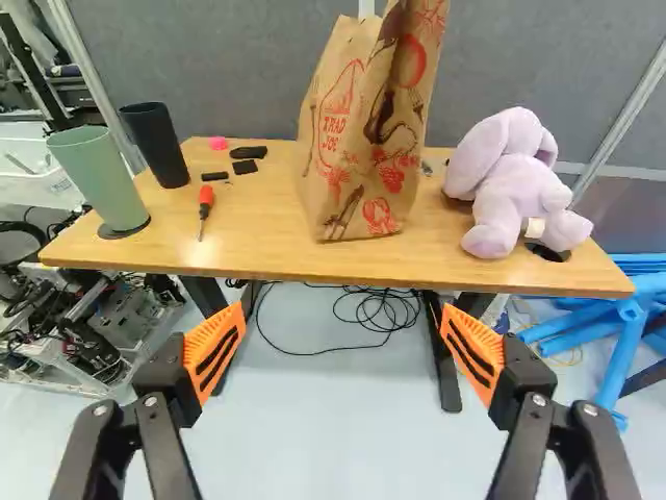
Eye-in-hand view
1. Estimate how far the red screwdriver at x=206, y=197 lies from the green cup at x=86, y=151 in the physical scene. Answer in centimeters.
Roughly 19.5 centimeters
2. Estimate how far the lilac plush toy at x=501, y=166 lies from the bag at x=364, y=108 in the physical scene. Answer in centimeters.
Roughly 30.1 centimeters
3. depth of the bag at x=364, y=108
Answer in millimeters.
Roughly 322 millimeters
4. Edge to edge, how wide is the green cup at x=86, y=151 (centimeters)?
Roughly 8.4 centimeters
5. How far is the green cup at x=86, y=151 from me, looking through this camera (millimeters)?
Roughly 371 millimeters
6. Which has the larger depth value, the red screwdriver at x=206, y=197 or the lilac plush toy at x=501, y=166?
The red screwdriver
